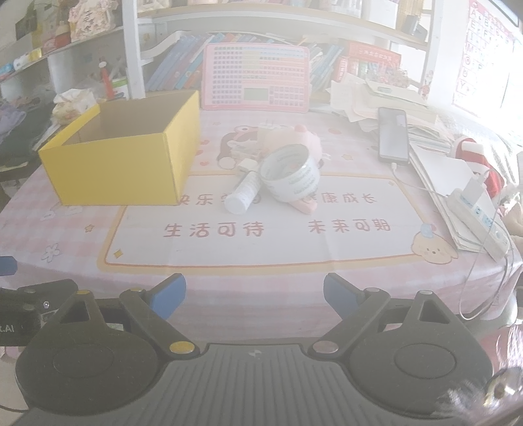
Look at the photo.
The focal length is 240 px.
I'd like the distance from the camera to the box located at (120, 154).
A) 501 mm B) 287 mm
B) 287 mm
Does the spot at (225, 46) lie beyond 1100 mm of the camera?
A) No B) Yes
A) No
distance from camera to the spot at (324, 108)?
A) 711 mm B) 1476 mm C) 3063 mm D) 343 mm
A) 711 mm
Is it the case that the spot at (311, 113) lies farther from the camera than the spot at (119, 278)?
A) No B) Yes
B) Yes
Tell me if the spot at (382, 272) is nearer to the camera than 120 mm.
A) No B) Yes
A) No
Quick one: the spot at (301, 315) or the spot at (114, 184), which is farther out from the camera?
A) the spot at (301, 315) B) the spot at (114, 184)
B) the spot at (114, 184)
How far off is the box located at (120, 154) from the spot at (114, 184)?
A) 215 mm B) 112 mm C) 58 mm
C) 58 mm
